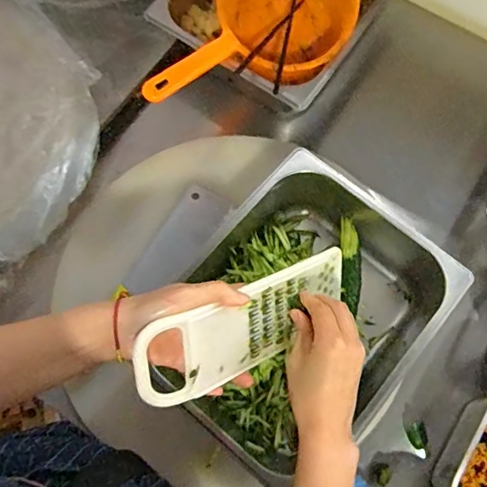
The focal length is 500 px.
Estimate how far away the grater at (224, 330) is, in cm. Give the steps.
Endpoints: (134, 376), (340, 291)
Physical size ≈ 21.8 cm
Apparent size = sqrt((340 - 134)^2 + (376 - 291)^2) = 223 px
Depth = focal length * physical size / apparent size = 500 * 21.8 / 223 = 48.9 cm
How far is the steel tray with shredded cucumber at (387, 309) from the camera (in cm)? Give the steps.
Endpoints: (227, 215), (414, 362)
Physical size ≈ 28.8 cm
Apparent size = sqrt((414 - 227)^2 + (362 - 215)^2) = 238 px
Depth = focal length * physical size / apparent size = 500 * 28.8 / 238 = 60.5 cm
